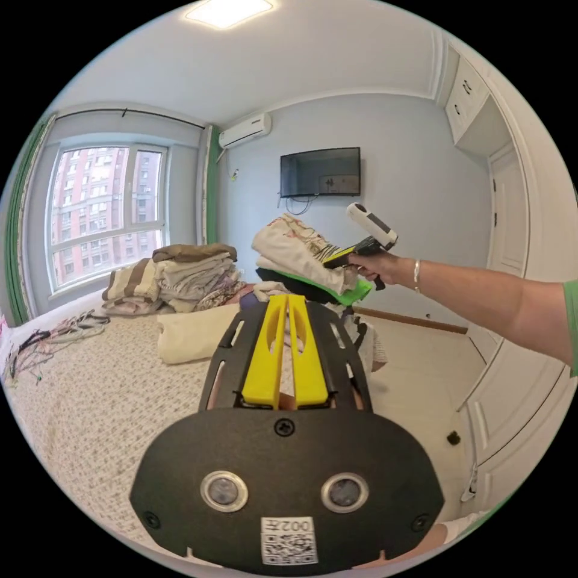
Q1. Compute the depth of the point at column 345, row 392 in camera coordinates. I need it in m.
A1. The point at column 345, row 392 sits about 0.063 m away.

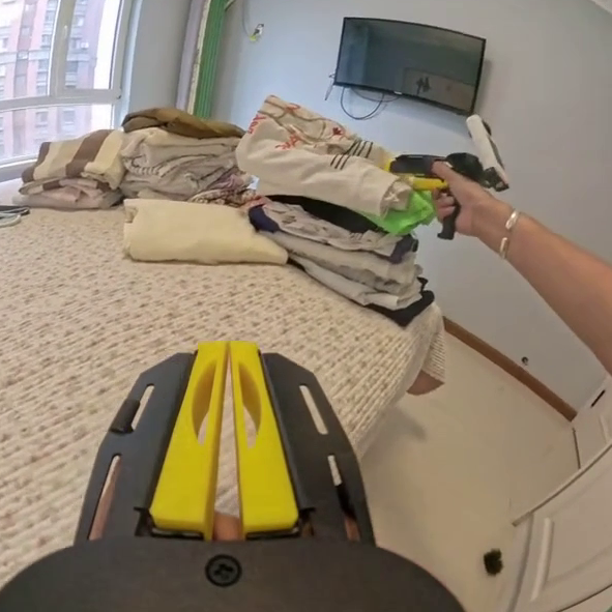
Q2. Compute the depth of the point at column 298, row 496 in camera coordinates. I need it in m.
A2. The point at column 298, row 496 sits about 0.063 m away.

